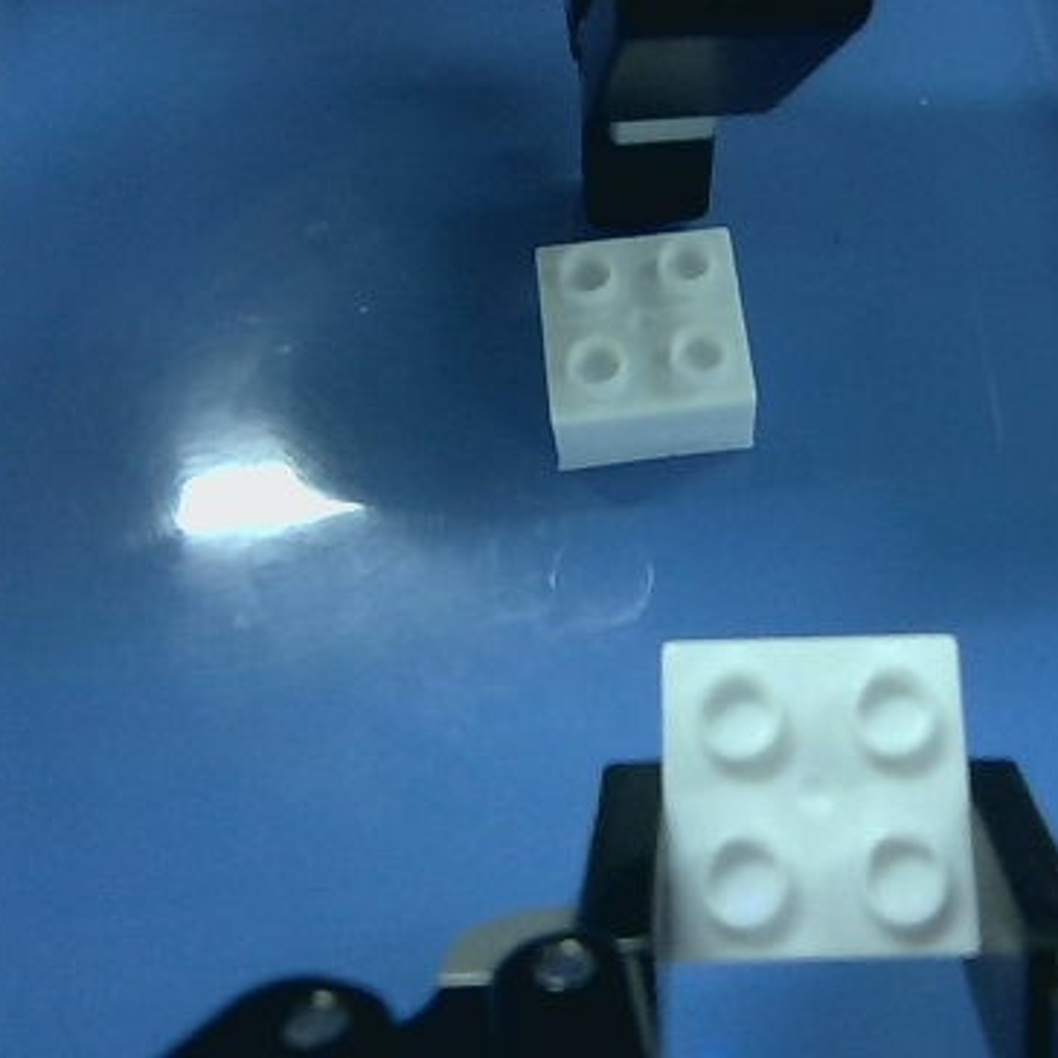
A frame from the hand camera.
need width of the block at (815, 751)
Answer in centimeters. Round it. Just the number.
=> 3
What's the depth of the block at (815, 751) in this frame? Answer in centimeters. Round it. Just the number.
=> 14
